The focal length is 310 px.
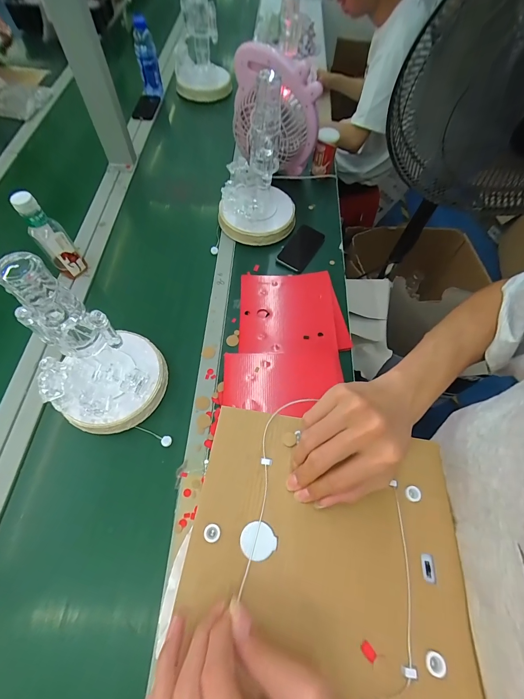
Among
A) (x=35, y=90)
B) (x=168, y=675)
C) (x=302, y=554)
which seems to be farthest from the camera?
(x=35, y=90)

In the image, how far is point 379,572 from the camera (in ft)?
0.81

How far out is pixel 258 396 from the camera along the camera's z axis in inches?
23.62

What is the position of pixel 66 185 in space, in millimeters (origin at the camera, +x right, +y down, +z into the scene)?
(-731, -612, 1172)

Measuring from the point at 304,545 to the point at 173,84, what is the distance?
1634 millimetres

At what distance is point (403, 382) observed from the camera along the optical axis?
0.30 m

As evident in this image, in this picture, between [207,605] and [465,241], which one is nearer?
[207,605]

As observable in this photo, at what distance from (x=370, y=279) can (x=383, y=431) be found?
805 millimetres

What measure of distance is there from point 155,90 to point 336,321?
48.10 inches

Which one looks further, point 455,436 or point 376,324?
point 376,324

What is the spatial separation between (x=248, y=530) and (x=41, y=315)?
393mm

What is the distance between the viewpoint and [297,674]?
0.17 m

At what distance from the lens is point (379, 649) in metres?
0.22

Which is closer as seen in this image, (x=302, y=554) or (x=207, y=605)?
(x=207, y=605)

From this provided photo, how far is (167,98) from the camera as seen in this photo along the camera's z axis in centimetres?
130.1

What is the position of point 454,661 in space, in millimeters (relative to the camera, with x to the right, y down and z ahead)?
(134, 217, 218)

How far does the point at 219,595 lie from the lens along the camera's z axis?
0.23 meters

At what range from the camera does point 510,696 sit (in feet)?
0.61

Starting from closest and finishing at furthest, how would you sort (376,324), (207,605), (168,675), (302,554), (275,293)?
(168,675) < (207,605) < (302,554) < (275,293) < (376,324)

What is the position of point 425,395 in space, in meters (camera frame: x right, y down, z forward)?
(0.158, 0.045, 0.304)

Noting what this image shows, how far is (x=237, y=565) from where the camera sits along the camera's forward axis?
239mm

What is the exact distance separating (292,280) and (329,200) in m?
0.36

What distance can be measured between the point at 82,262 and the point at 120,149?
17.81 inches
